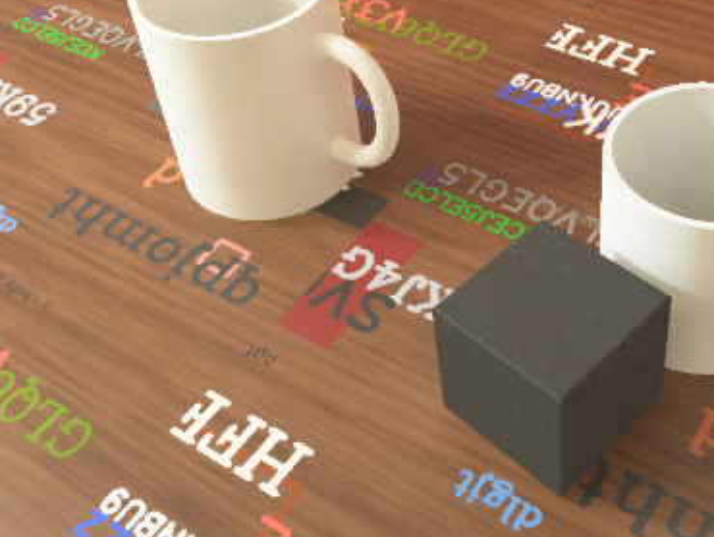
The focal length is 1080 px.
Which one is more in the foreground, the spot at pixel <249, 165> or the spot at pixel <155, 134>?
spot at pixel <249, 165>
Please compute the straight-line distance between the spot at pixel <155, 134> and the spot at pixel <508, 279>. Report lengths in millimeters.
245
Measured from the camera, is the spot at pixel <321, 188> farther than the spot at pixel <12, 518>?
yes
Let me know whether the spot at pixel <494, 431> is farther from the camera than 300 millimetres.
yes
how far away is the spot at pixel <498, 348> from the camera in this shot
Report lengths in millimeters.
362
what is distance of the spot at pixel <508, 279> to the camera
Report lengths in millimeters.
382
How much distance lies between the spot at pixel <12, 518> and the spot at pixel <249, 165>, point to point, in millimeters?
168
